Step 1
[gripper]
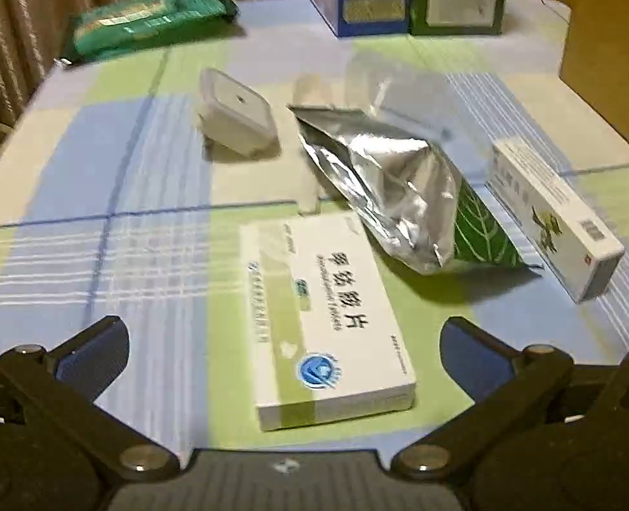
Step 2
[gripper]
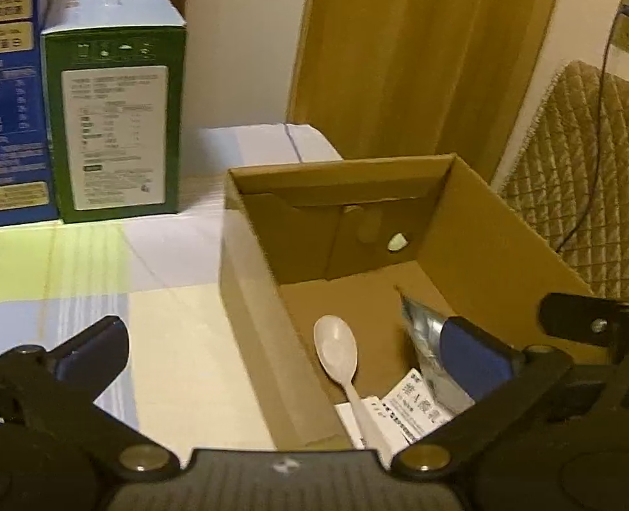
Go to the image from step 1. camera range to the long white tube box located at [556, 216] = 0.263 meters
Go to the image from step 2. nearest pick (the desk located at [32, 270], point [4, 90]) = Point [4, 90]
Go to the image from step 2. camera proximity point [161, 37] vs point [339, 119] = Point [161, 37]
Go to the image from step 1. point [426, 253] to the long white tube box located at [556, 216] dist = 0.090 meters
